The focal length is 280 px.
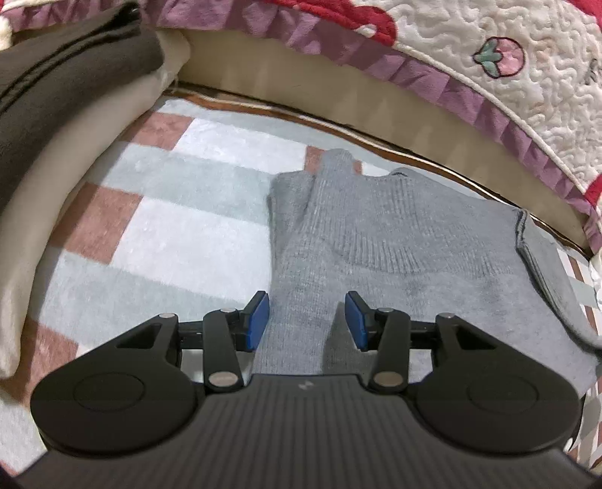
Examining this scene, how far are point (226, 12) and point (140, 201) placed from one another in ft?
0.742

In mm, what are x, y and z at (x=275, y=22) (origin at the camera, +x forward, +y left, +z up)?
(253, 33, 240)

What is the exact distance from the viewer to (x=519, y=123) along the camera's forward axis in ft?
0.976

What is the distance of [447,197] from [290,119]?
0.212 meters

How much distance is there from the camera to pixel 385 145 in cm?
37.2

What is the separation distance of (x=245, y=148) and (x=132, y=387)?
0.264m

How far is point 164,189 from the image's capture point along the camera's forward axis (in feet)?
0.734

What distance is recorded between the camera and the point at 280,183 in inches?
8.90

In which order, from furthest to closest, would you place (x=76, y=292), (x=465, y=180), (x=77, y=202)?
(x=465, y=180) → (x=77, y=202) → (x=76, y=292)

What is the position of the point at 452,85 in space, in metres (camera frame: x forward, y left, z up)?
(0.284, -0.187, 0.188)

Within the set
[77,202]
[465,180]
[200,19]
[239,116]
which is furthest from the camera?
[465,180]

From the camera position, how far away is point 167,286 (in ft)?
0.589

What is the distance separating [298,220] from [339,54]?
8.43 inches

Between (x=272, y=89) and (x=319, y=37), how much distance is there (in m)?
0.106

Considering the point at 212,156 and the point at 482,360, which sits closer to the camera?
the point at 482,360

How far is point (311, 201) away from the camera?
0.682 feet

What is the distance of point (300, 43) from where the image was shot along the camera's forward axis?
10.01 inches

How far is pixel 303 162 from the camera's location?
296mm

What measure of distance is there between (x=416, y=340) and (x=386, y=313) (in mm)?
16

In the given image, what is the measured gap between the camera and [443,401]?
0.161ft

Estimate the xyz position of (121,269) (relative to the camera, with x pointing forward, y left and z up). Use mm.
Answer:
(174, 133, -26)

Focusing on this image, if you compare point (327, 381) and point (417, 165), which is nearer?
point (327, 381)

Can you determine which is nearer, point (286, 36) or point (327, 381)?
point (327, 381)
